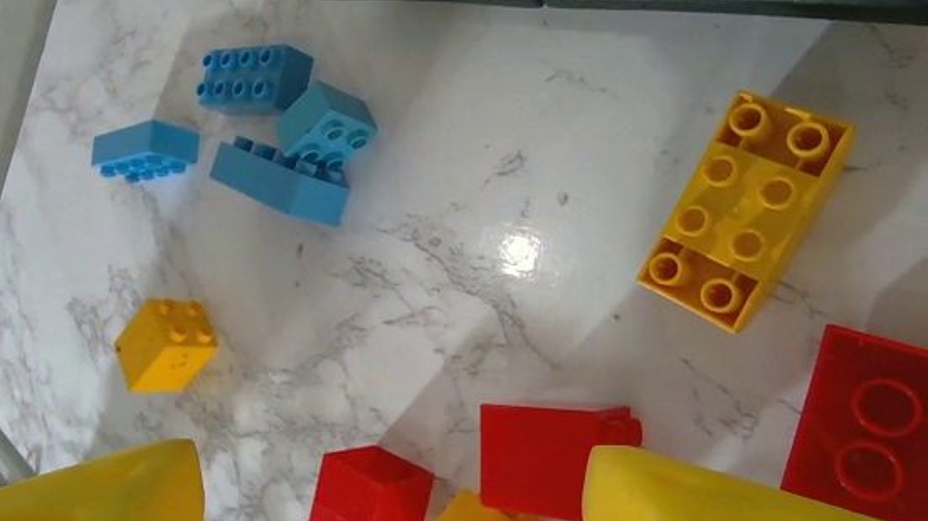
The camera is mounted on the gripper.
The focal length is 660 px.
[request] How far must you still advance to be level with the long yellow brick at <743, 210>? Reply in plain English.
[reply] Ignoring sideways offset, the long yellow brick at <743, 210> is ahead of the fingertips along the gripper's axis by 10.2 cm.
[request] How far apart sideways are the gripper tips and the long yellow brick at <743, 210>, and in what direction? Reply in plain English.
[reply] I need to move sideways to line up with the long yellow brick at <743, 210>, and the move is 9.8 cm right.
